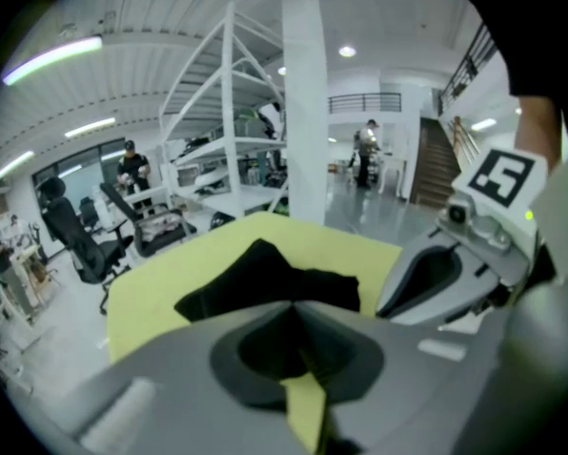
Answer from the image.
viewer distance to the surface at [201, 113] - 108.1 cm
the surface at [182, 130] depth value - 136.2 cm
the surface at [163, 262] camera depth - 33.6 cm
the surface at [312, 247] vs the surface at [298, 175] nearer - the surface at [312, 247]
camera-to-surface at [214, 176] distance - 120.2 cm
measured depth of the surface at [313, 212] - 110.4 cm
range the surface at [163, 262] to the surface at [298, 175] - 94.4 cm
